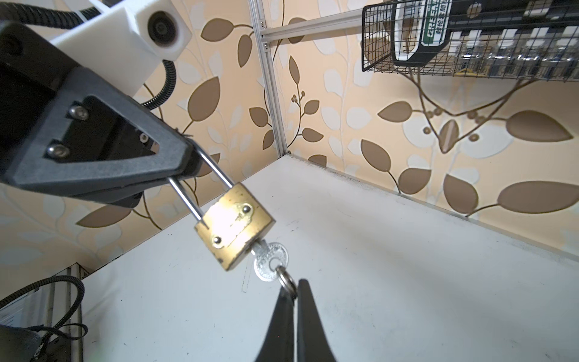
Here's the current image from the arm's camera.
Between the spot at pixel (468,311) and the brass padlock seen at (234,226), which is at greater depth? Looks like the spot at pixel (468,311).
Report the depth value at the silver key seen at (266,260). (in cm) Approximately 9.3 centimeters.
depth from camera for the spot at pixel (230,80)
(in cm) The spot at pixel (230,80) sits about 69.7 centimeters away.
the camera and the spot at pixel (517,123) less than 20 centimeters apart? no
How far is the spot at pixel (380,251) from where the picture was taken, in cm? Looks like 44.7 centimeters.
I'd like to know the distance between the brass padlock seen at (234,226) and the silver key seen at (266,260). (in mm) Approximately 21 millimeters.
